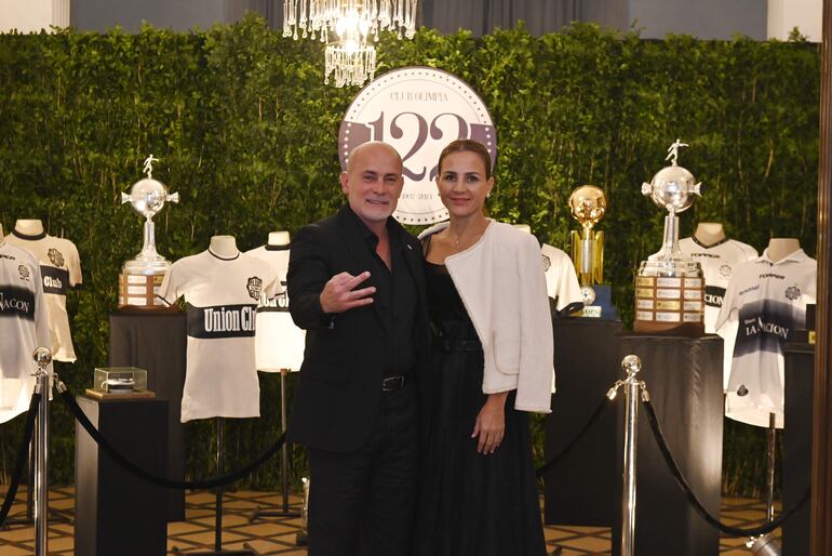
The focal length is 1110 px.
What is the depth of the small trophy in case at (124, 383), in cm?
417.2
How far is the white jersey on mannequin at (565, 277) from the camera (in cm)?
595.3
